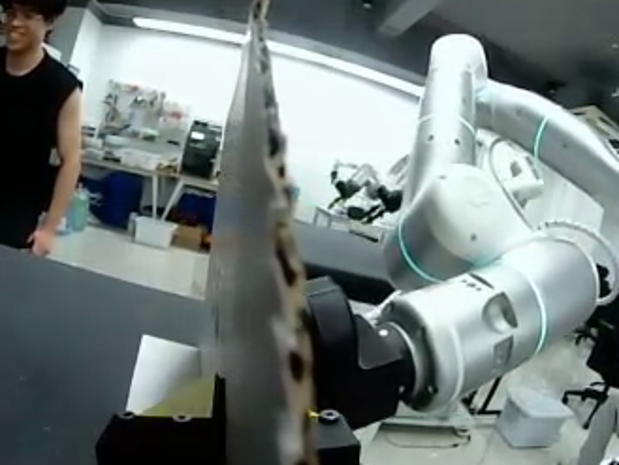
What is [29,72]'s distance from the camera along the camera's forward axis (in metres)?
0.916

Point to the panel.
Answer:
[256, 358]

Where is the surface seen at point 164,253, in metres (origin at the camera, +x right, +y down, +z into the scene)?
(-1.431, 0.207, 3.761)

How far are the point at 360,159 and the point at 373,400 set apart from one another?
500.6 centimetres

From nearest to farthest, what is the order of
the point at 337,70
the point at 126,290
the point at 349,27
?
the point at 126,290 → the point at 349,27 → the point at 337,70

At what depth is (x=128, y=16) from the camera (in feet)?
13.677

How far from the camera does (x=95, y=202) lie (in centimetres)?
408.5

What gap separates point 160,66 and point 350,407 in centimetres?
525.1

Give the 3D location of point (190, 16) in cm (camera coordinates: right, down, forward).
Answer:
(-130.4, -260.3, 409.0)

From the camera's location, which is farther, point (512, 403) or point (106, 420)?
point (512, 403)

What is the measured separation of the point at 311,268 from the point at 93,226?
3578 millimetres

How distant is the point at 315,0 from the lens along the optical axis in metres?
4.269

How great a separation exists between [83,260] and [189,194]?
173.2cm

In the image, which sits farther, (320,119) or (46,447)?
(320,119)

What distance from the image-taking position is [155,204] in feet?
14.125

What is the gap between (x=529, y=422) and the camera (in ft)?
5.647

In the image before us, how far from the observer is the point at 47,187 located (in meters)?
1.129

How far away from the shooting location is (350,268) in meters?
1.402
